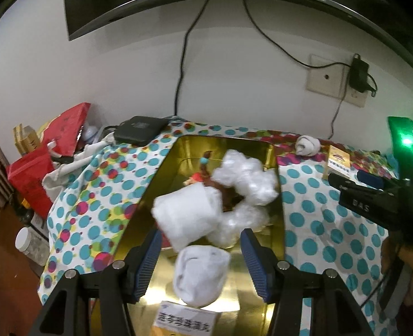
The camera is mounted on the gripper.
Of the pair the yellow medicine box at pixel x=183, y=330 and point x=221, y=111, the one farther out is point x=221, y=111.
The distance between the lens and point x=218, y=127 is 16 in.
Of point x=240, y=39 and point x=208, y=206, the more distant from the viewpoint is point x=240, y=39.
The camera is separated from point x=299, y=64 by 11 in.
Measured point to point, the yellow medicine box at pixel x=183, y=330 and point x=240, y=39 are 17 in apart.
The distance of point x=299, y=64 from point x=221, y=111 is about 8 in.
